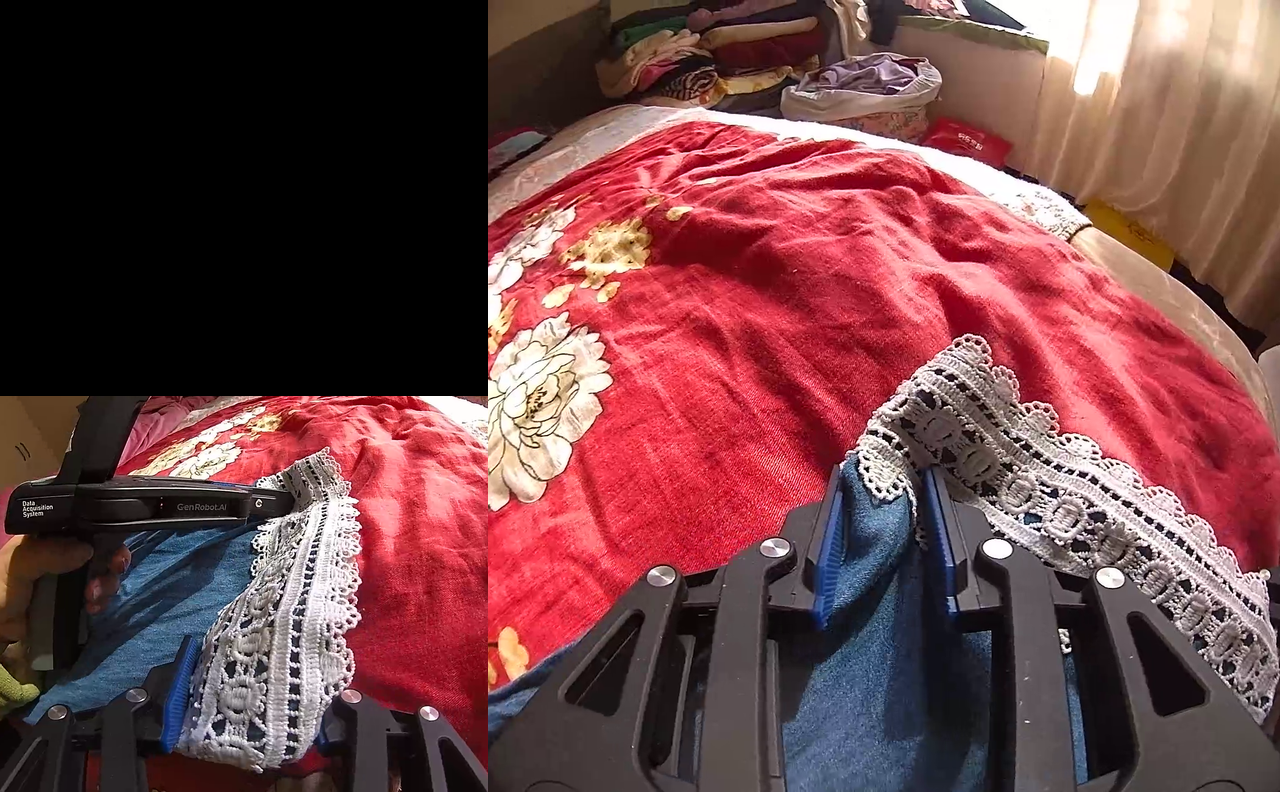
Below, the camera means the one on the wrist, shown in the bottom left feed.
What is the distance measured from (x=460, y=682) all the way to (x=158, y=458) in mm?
578

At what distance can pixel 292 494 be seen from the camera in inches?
6.65

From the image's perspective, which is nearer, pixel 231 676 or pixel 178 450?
pixel 231 676

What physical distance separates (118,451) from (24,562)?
70 mm

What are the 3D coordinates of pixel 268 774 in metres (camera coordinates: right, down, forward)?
(0.010, 0.073, 0.091)

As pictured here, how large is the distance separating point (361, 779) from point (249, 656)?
0.054 m

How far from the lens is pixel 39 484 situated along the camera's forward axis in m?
0.083

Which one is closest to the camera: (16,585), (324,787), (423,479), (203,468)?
(324,787)

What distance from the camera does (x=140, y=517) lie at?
0.103 meters

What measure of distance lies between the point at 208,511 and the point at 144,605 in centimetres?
8.5

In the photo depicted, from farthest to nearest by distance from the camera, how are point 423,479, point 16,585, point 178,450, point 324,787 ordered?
1. point 178,450
2. point 423,479
3. point 16,585
4. point 324,787

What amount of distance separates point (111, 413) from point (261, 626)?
4.26 inches

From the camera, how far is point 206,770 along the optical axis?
10.1 centimetres

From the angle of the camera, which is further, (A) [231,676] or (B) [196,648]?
(B) [196,648]

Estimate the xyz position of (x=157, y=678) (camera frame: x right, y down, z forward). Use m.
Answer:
(-0.030, 0.030, 0.090)

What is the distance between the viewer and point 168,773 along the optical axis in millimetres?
107

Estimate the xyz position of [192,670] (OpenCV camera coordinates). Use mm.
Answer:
(-19, 30, 100)

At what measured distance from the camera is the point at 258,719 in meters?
0.076

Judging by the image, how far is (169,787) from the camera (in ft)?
0.340

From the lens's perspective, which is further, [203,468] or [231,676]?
[203,468]

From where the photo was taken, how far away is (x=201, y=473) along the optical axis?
0.313 meters

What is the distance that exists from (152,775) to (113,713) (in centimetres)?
7.0

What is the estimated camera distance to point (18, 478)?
181.3cm
